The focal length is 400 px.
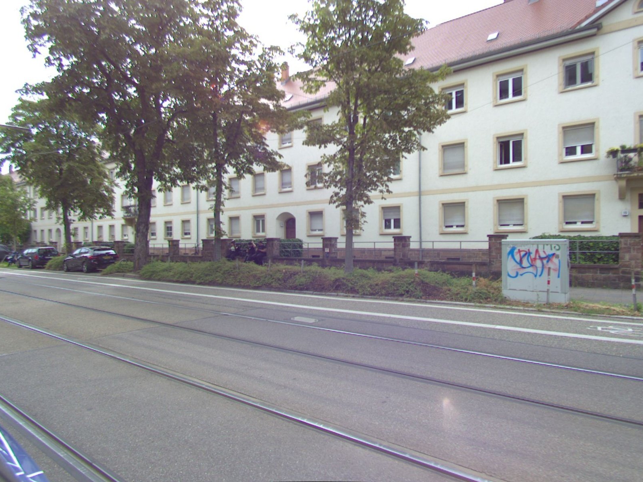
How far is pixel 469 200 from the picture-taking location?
794 inches

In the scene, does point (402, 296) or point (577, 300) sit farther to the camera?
point (402, 296)

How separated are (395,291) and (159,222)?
104 ft

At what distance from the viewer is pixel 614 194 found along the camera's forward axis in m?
16.6

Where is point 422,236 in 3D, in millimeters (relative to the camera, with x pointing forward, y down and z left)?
(21646, -213, -5441)

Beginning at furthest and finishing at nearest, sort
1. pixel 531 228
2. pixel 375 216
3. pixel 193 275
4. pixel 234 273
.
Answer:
pixel 375 216 > pixel 531 228 > pixel 193 275 > pixel 234 273

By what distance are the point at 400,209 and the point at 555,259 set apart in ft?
44.2

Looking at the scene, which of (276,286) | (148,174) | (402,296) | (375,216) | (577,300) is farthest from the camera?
(375,216)

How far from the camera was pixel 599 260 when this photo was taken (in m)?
12.4

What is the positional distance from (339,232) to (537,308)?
16386 millimetres

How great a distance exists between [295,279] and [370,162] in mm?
4428

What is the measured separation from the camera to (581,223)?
689 inches

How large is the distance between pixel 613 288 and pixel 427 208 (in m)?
10.6

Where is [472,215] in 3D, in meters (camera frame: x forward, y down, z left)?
(20.11, -1.26, -7.57)

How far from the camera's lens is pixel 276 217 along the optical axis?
2827 cm

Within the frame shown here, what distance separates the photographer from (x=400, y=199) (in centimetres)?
2245

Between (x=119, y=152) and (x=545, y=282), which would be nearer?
(x=545, y=282)

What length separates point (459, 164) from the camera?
2069cm

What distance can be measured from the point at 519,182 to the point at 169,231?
2929 centimetres

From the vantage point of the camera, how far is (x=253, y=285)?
45.4ft

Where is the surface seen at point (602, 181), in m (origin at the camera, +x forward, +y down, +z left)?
(16.89, -2.44, -11.81)

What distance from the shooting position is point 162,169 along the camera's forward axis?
2364 cm

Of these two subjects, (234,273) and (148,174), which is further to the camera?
(148,174)
